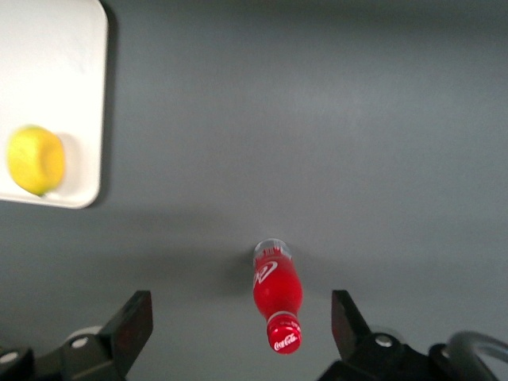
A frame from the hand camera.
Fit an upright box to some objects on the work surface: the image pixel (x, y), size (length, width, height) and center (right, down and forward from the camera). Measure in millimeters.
- red coca-cola bottle: [278, 294]; [41, 37, 193]; [22, 90, 329] mm

